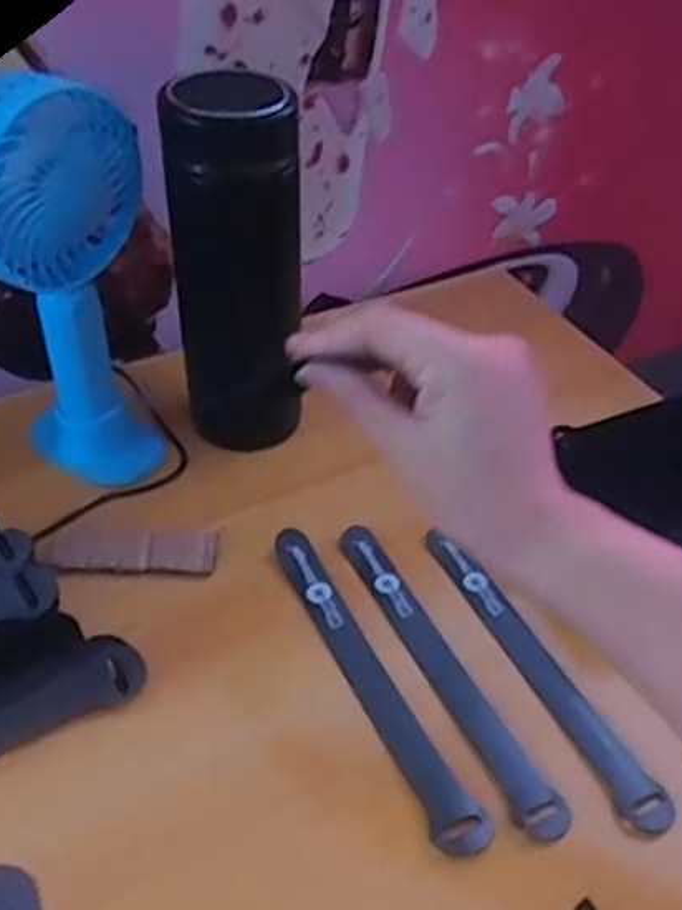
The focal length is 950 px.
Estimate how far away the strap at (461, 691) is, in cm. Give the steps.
Edges: (340, 537), (559, 838)
Physical span ≈ 18.4 cm
Span in the image = √((559 - 340)² + (838 - 537)²) = 372 px
Depth = focal length × physical span / span in the image = 950 × 18.4 / 372 = 47.0 cm
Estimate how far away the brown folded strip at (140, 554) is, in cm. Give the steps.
Edges: (39, 548), (219, 553)
Physical span ≈ 9.6 cm
Span in the image = √((219 - 39)² + (553 - 548)²) = 180 px
Depth = focal length × physical span / span in the image = 950 × 9.6 / 180 = 50.7 cm
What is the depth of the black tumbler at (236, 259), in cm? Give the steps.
Edges: (224, 69), (263, 449)
Physical span ≈ 22.0 cm
Span in the image = √((263 - 224)² + (449 - 69)²) = 382 px
Depth = focal length × physical span / span in the image = 950 × 22.0 / 382 = 54.7 cm
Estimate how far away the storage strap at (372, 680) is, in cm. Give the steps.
Edges: (275, 542), (478, 854)
Physical span ≈ 18.0 cm
Span in the image = √((478 - 275)² + (854 - 542)²) = 372 px
Depth = focal length × physical span / span in the image = 950 × 18.0 / 372 = 46.0 cm
